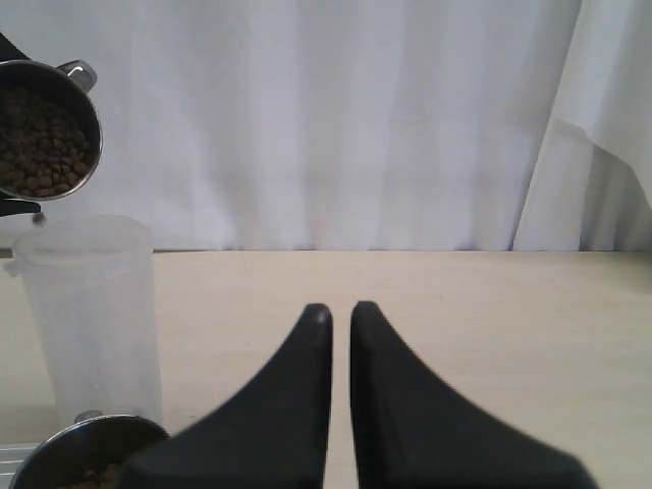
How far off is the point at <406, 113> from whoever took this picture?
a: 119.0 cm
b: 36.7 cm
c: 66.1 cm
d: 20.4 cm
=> c: 66.1 cm
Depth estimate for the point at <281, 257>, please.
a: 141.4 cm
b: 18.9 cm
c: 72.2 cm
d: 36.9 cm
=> c: 72.2 cm
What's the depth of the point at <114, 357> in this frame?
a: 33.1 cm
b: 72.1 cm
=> a: 33.1 cm
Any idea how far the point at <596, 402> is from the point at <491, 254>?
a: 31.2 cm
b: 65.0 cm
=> a: 31.2 cm
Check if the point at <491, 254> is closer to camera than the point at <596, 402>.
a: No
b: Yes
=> a: No
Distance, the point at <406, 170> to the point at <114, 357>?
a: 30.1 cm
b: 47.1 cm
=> b: 47.1 cm
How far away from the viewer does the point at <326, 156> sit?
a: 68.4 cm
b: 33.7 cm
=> a: 68.4 cm
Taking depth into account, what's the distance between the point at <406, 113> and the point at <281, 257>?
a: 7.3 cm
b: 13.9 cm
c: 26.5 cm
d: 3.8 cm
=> c: 26.5 cm
